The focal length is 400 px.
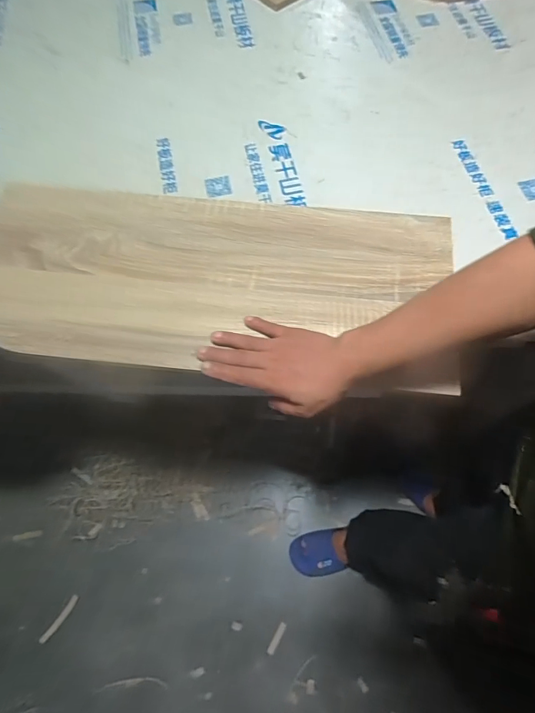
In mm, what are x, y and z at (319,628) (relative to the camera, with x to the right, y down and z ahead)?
(143, 685, 1058)

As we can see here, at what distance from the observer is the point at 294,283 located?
46.9cm

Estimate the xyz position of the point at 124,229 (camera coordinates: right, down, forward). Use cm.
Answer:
(-17.8, -16.3, 51.8)

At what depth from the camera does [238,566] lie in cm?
112.5

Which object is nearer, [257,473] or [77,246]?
[77,246]

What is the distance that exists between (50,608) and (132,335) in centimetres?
103.5

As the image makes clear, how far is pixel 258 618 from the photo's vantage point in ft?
3.55

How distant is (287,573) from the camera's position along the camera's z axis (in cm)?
110.6

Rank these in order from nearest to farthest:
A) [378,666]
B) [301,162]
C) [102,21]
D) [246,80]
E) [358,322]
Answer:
[358,322] < [301,162] < [246,80] < [102,21] < [378,666]

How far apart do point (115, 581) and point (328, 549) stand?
566mm

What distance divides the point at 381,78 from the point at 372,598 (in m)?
1.17

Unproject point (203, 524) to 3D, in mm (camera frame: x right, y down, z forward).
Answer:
(-165, 455, 1157)

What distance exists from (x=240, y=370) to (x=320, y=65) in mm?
544

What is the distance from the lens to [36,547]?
122.4 centimetres

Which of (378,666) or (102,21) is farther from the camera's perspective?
(378,666)

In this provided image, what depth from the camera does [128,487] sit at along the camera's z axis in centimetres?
121.9

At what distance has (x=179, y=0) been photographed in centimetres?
70.5

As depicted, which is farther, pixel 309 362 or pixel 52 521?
pixel 52 521

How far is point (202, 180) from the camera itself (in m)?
0.56

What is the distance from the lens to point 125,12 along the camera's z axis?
2.330ft

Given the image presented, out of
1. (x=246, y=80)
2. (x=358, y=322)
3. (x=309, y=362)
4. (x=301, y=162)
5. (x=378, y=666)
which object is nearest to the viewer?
(x=309, y=362)

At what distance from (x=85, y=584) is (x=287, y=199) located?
113.3 centimetres

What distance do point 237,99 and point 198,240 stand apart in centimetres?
27.8
